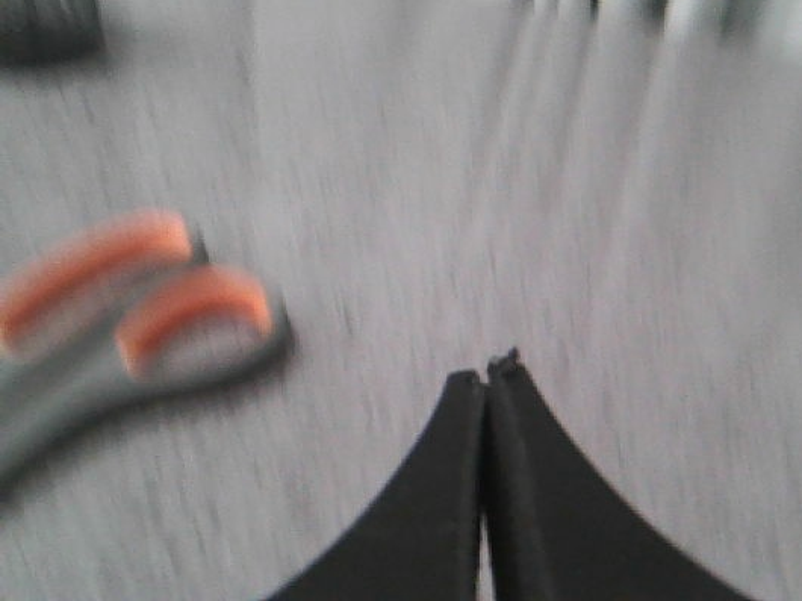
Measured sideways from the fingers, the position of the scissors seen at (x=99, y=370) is one hundred two millimetres left.
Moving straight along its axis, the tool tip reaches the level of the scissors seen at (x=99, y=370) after seventy-three millimetres.
